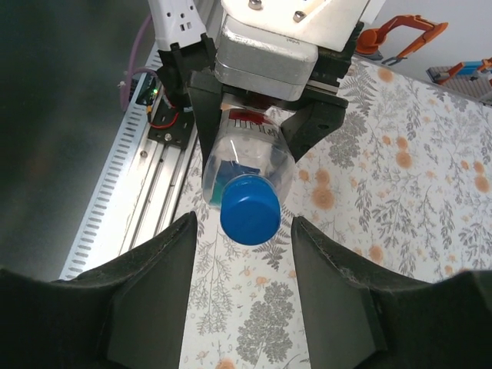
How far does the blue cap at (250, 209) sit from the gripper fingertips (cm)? About 0.9 centimetres
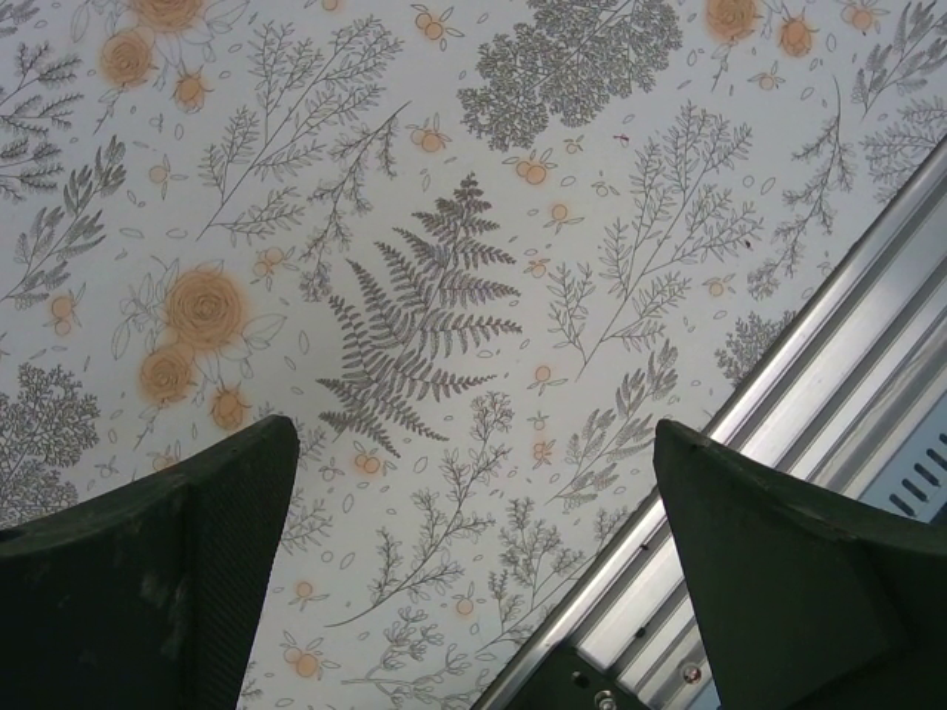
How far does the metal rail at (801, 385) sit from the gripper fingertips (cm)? About 25.4 centimetres
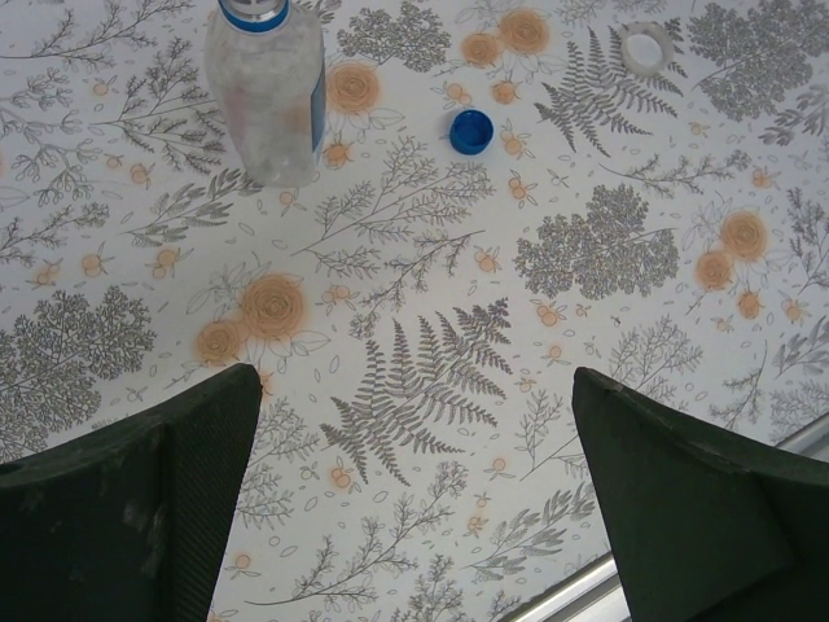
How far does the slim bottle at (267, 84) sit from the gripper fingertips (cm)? About 17.0 centimetres
